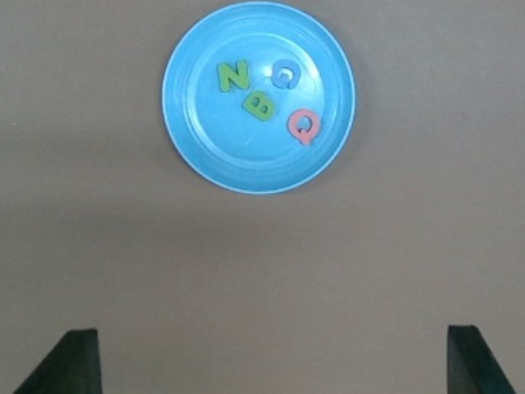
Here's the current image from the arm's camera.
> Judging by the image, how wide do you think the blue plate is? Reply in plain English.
Something like 19.7 cm.
